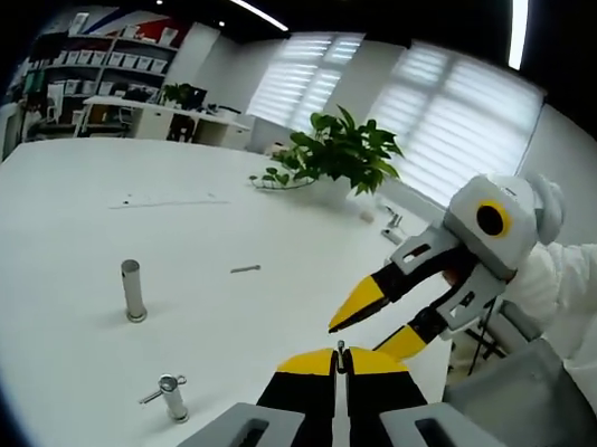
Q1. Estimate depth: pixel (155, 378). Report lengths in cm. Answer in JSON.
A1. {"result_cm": 15.0}

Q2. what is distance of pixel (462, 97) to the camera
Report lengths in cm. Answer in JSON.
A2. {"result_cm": 177.6}

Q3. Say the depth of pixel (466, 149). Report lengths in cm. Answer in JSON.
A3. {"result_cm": 181.2}

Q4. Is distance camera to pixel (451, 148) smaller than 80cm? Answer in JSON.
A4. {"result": false}

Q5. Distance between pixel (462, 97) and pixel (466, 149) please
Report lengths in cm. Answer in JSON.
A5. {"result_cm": 60.2}

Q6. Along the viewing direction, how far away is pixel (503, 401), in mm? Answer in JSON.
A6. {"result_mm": 138}

